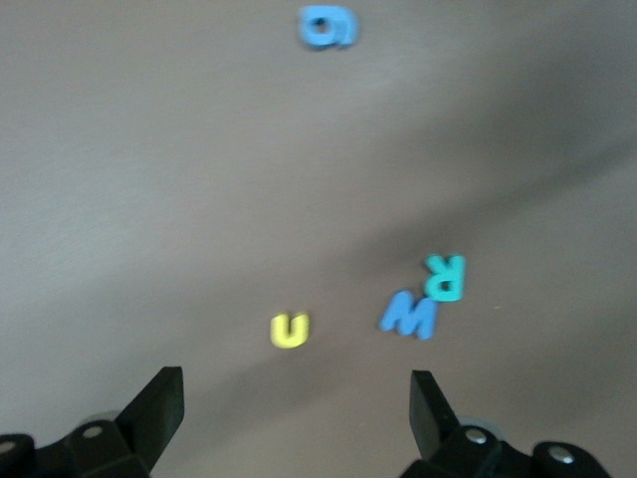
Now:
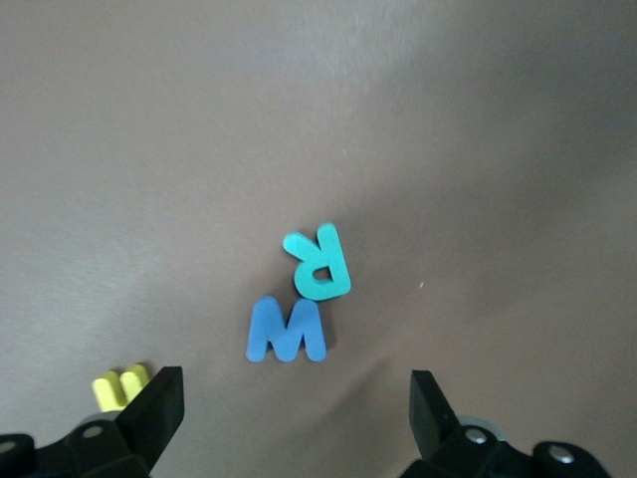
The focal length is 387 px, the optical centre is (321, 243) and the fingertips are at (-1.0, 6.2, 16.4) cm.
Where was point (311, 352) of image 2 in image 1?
[420, 332]
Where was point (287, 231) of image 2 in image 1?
[428, 253]
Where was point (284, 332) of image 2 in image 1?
[408, 315]
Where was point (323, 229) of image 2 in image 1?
[455, 258]
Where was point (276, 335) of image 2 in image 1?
[403, 316]
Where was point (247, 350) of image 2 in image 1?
[380, 321]
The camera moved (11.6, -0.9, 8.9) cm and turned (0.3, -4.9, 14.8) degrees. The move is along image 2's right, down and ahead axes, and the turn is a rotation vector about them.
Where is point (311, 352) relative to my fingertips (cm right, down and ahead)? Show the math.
Same point in image 1: (420, 332)
Lens distortion: small
With the camera's turn undone = (420, 332) rotated by (-0.3, 4.9, -14.8) degrees = (476, 303)
Parallax in x = 476 - 311 = 165 px
Pixels from centre = 476 - 321 = 155 px
Depth = (focal length * move right - pixels from centre * move ahead) / parallax = (387 * 11.6 - 155 * 8.9) / 165 = (4489.2 - 1379.5) / 165 = 3109.7 / 165 = 18.8 cm
Right of the camera = (x - centre x) * depth / focal length = (311 - 321) * 18.8 / 387 = -0.5 cm
Down from the camera = (y - centre y) * depth / focal length = (352 - 243) * 18.8 / 387 = 5.3 cm
From the fingertips = (right, down, depth) - fingertips = (-0.5, 5.3, 18.8) - (-1.0, 6.2, 16.4) = (0.5, -0.9, 2.4) cm
Between the fingers? no
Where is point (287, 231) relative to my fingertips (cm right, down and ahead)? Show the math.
Same point in image 1: (428, 253)
Lens distortion: small
With the camera's turn undone = (428, 253) rotated by (-0.3, 4.9, -14.8) degrees = (463, 223)
Parallax in x = 463 - 287 = 176 px
Pixels from centre = 463 - 321 = 142 px
Depth = (focal length * move right - pixels from centre * move ahead) / parallax = (387 * 11.6 - 142 * 8.9) / 176 = (4489.2 - 1263.8) / 176 = 3225.4 / 176 = 18.3 cm
Right of the camera = (x - centre x) * depth / focal length = (287 - 321) * 18.3 / 387 = -1.6 cm
Down from the camera = (y - centre y) * depth / focal length = (231 - 243) * 18.3 / 387 = -0.6 cm
From the fingertips = (right, down, depth) - fingertips = (-1.6, -0.6, 18.3) - (-1.0, 6.2, 16.4) = (-0.6, -6.8, 1.9) cm
Between the fingers? no
